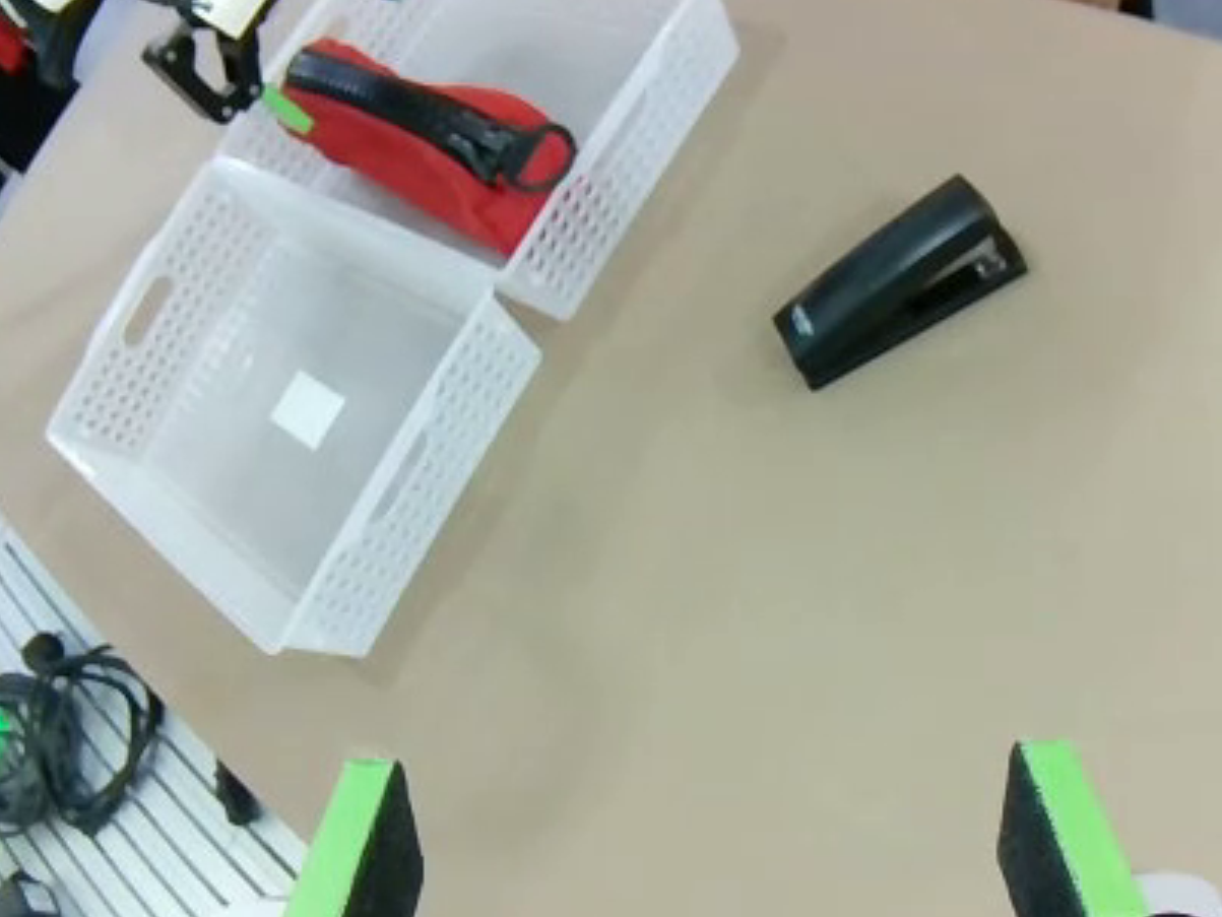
How far does the black stapler @ <940, 257> extend at its longest? Estimated 11.0 centimetres.
From where this photo was taken, how far away is the black stapler @ <940, 257>? Roughly 47.4 centimetres from the viewpoint.
